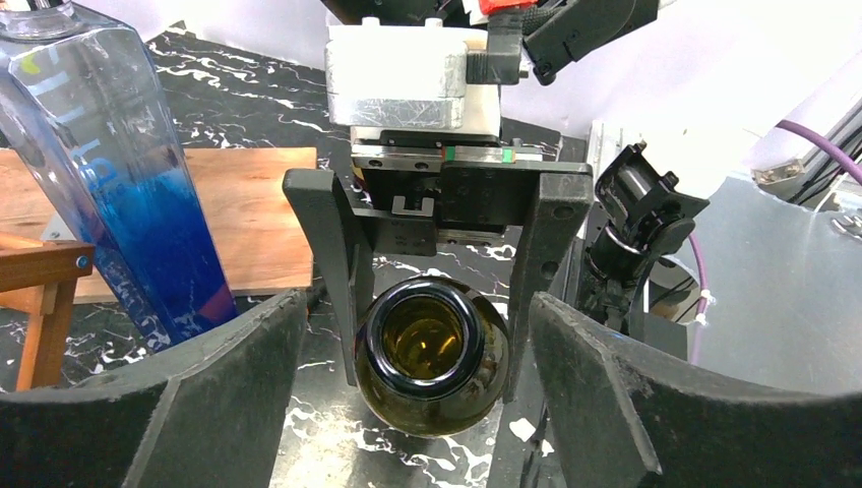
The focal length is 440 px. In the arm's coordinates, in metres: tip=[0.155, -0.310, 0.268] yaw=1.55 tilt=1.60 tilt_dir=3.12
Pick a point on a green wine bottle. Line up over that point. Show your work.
Green wine bottle: at (432, 341)
Where the gripper would land: below the picture
Offset right in the picture ~ 0.002 m
Offset up in the picture ~ -0.031 m (measured in the arm's xy plane; from this camera angle, the point appears above the landing spot)
Picture right, in the arm's axes = (cos(yaw), sin(yaw)) = (cos(1.55), sin(1.55)) = (0.021, 1.000)
Picture up, in the arm's axes = (-sin(yaw), cos(yaw)) = (-1.000, 0.021)
Move = offset right * picture right + offset up * picture up = 0.002 * (0.021, 1.000) + (-0.031) * (-1.000, 0.021) = (0.031, 0.001) m
Target = tip + move = (0.155, -0.310) + (0.031, 0.001) = (0.186, -0.309) m
Distance to move = sqrt(0.031**2 + 0.001**2) = 0.031 m
Lined up before moving (within 0.02 m)? 0.031 >= 0.02, so no
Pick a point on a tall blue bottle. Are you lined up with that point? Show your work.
Tall blue bottle: at (87, 129)
Where the gripper would land: below the picture
Offset right in the picture ~ -0.161 m
Offset up in the picture ~ 0.099 m
Picture right, in the arm's axes = (cos(yaw), sin(yaw)) = (cos(1.55), sin(1.55)) = (0.021, 1.000)
Picture up, in the arm's axes = (-sin(yaw), cos(yaw)) = (-1.000, 0.021)
Move = offset right * picture right + offset up * picture up = -0.161 * (0.021, 1.000) + 0.099 * (-1.000, 0.021) = (-0.102, -0.159) m
Target = tip + move = (0.155, -0.310) + (-0.102, -0.159) = (0.053, -0.469) m
Distance to move = sqrt((-0.102)**2 + (-0.159)**2) = 0.189 m
Lined up (within 0.02 m)? 0.189 >= 0.02, so no
